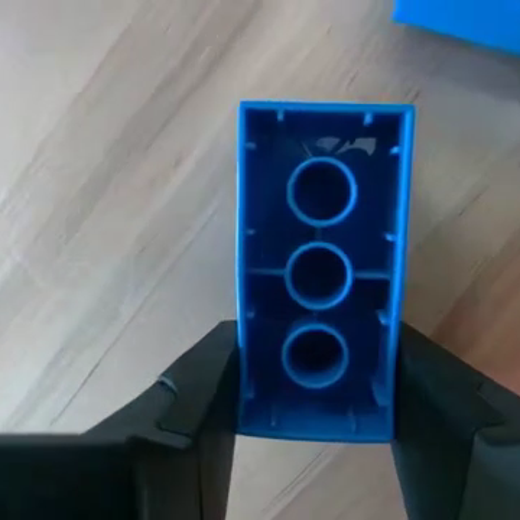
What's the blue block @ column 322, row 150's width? 3.1 cm wide.
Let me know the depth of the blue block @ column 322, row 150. The blue block @ column 322, row 150 sits about 9.1 cm away.
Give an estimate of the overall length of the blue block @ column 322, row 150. I make the blue block @ column 322, row 150 about 6.3 cm.
